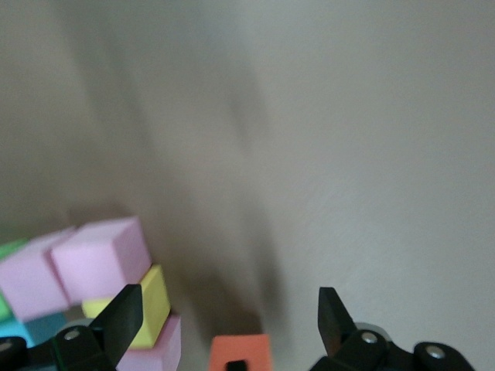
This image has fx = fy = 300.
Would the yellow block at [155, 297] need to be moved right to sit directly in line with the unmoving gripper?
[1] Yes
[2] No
1
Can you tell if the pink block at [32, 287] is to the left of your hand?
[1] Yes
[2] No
1
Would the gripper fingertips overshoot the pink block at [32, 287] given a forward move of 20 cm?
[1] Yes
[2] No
1
